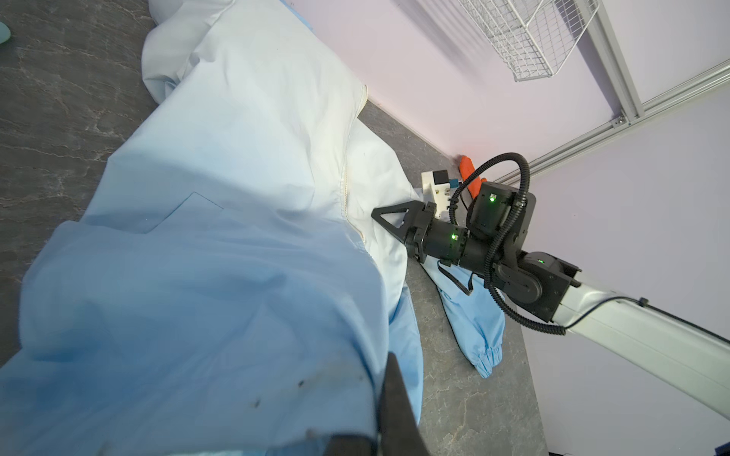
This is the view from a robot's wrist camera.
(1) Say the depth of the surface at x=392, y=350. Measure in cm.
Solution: Roughly 35.3 cm.
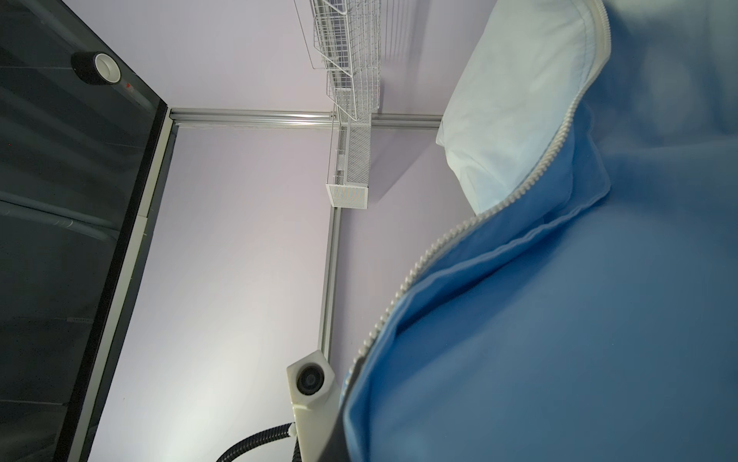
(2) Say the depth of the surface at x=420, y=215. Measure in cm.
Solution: Roughly 75.4 cm.
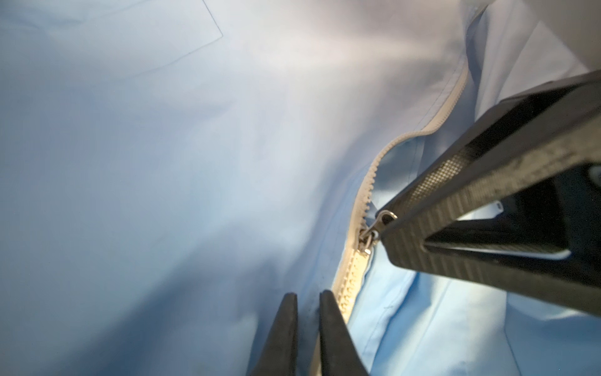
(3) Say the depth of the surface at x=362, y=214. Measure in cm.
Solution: Roughly 10.8 cm.
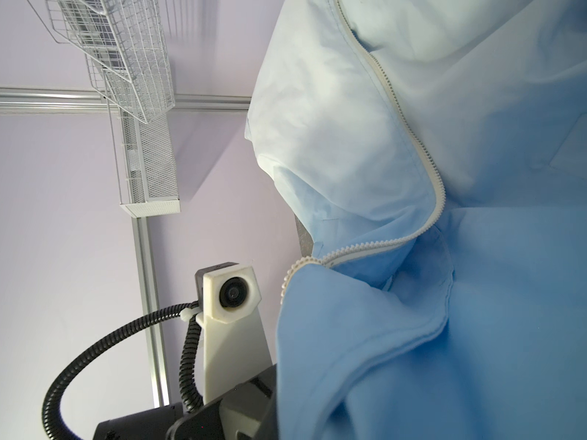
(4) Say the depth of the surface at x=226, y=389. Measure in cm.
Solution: Roughly 17.8 cm.
